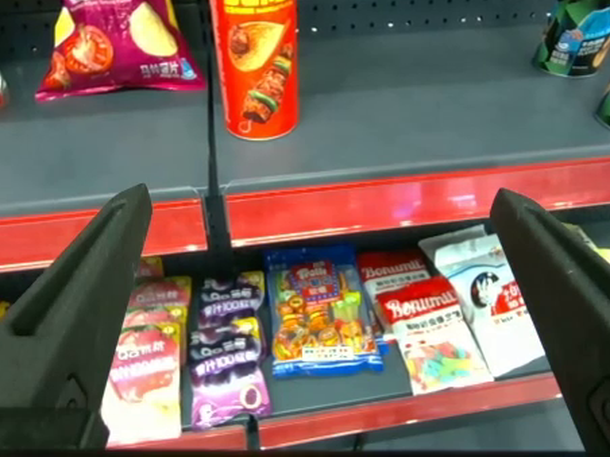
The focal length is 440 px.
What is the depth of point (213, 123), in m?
0.409
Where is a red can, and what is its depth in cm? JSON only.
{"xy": [254, 10], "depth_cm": 31.5}
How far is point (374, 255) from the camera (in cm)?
79.0
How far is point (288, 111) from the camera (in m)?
0.378
